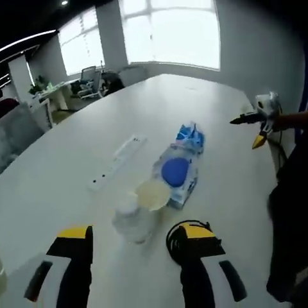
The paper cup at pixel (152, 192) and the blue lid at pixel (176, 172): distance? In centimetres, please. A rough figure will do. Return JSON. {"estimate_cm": 13}
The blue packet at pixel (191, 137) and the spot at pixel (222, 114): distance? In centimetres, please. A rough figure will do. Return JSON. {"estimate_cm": 35}
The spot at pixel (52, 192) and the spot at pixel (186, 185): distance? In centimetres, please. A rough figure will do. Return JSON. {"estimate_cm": 45}
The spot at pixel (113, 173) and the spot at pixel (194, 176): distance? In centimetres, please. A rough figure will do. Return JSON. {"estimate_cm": 25}
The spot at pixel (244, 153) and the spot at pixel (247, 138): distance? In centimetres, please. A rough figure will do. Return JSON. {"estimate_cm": 12}
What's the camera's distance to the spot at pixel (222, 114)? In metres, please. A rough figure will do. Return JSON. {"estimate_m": 0.68}
